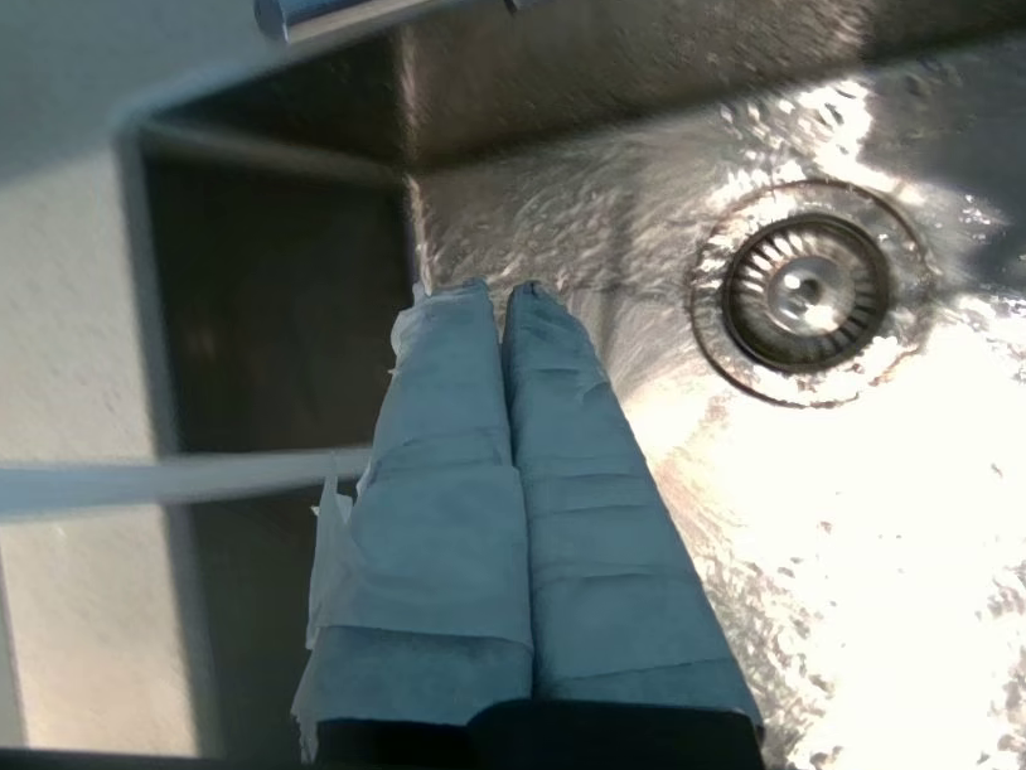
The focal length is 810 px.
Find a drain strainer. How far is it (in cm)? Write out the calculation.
Position in the image: (812, 269)
Edges: (794, 404), (827, 183)
Size in the image = sqrt((827 - 794)^2 + (404 - 183)^2) = 223 px
Real size ≈ 11.7 cm
Depth = focal length * real size / size in the image = 810 * 11.7 / 223 = 42.5 cm
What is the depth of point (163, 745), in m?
0.397
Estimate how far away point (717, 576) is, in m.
0.475
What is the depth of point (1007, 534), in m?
0.394
